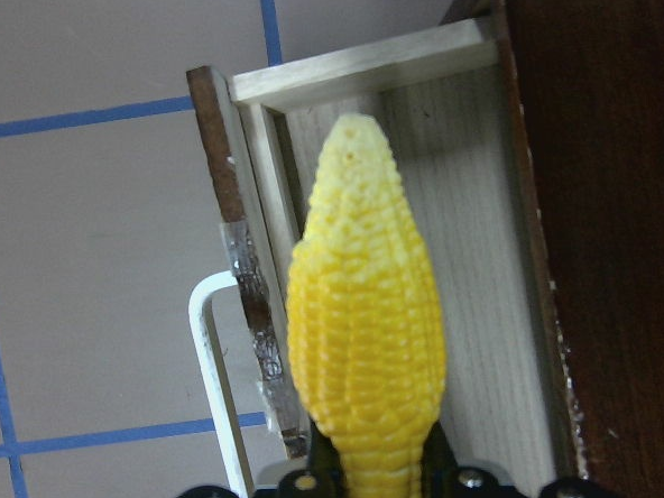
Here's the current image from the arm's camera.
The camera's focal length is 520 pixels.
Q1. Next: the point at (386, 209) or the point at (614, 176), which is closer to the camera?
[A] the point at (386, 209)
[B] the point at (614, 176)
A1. [A]

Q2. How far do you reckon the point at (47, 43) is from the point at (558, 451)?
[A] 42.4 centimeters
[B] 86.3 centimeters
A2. [A]

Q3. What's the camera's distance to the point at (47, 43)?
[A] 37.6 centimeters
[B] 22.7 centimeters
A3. [A]

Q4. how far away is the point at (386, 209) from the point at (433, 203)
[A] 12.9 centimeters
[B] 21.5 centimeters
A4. [A]

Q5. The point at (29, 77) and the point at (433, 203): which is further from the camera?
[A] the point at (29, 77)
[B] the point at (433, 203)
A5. [A]

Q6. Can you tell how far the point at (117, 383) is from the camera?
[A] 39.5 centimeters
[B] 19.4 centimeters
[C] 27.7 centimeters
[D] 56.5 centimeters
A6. [A]

